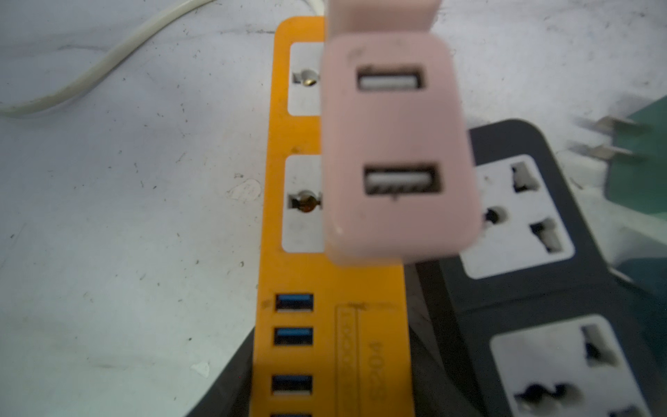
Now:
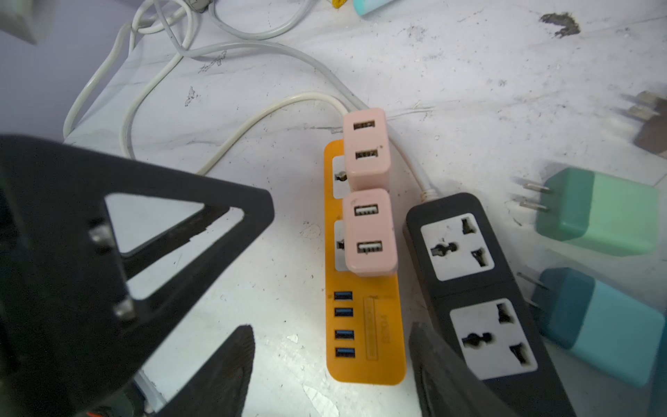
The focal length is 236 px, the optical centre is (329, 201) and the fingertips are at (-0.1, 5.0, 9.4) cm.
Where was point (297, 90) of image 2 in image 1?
out of view
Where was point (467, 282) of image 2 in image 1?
[524, 282]
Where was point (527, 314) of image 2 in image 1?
[641, 348]
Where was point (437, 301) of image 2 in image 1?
[464, 319]
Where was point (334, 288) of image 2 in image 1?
[277, 286]
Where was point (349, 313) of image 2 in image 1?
[305, 338]
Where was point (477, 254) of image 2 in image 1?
[539, 230]
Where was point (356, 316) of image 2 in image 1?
[319, 345]
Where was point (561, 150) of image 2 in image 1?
[641, 78]
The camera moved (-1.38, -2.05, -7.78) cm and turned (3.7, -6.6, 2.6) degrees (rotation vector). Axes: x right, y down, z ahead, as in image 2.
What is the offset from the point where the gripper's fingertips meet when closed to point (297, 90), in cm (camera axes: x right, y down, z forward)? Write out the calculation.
Match in image 1: out of view, so can't triangulate
Estimated depth ≈ 26.1 cm
Right of the camera ≈ -3.5 cm
Down from the camera ≈ -11.6 cm
Offset = (right, down, depth) - fingertips = (-3.5, -11.6, 26.1) - (-0.1, 5.0, 9.4) = (-3.4, -16.6, 16.7) cm
Would closing now pinch that exact spot? no
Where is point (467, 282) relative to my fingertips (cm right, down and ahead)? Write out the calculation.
Match in image 1: (524, 282)
Lens distortion: small
With the camera's turn undone = (524, 282) rotated by (-3.7, 6.6, -2.6) degrees = (585, 299)
Disparity in x = 585 - 467 = 118 px
Pixels from centre = 585 - 329 = 256 px
Depth = (focal length * move right - pixels from centre * move ahead) / disparity = (236 * (-1.38) - 256 * (-7.78)) / 118 = (-325.68 - (-1991.68)) / 118 = 1666 / 118 = 14.1 cm
Right of the camera ≈ 8.3 cm
Down from the camera ≈ 4.5 cm
Offset = (right, down, depth) - fingertips = (8.3, 4.5, 14.1) - (-0.1, 5.0, 9.4) = (8.4, -0.5, 4.7) cm
Would closing now pinch that exact spot? no
